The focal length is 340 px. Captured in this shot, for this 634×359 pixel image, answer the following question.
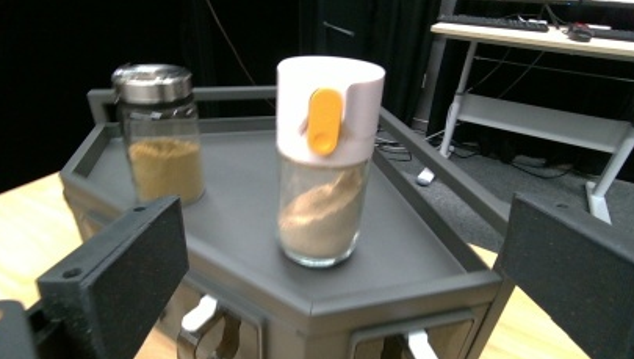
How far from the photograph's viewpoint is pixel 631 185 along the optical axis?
2.19m

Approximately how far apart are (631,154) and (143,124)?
2.76 metres

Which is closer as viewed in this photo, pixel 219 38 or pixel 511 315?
pixel 511 315

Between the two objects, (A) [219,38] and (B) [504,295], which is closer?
(B) [504,295]

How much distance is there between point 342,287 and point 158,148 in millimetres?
167

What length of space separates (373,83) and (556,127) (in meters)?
2.33

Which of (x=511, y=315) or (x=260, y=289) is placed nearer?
(x=260, y=289)

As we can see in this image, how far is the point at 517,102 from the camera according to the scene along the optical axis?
6.904 ft

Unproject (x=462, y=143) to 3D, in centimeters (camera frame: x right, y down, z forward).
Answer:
(110.1, -27.2, 258.6)

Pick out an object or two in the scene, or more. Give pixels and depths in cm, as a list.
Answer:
- steel-lidded jar (157,132): 24.9 cm
- white-capped jar (326,162): 18.6 cm

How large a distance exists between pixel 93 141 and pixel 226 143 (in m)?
0.13

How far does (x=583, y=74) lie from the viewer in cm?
195.5

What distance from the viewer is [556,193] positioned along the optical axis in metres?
2.09

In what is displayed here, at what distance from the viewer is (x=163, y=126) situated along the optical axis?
249 millimetres

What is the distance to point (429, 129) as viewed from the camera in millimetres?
2541

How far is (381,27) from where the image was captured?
206.6 cm

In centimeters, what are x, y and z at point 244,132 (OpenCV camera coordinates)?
(-8.9, -5.8, 41.8)

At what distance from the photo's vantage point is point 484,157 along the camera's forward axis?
2465 millimetres
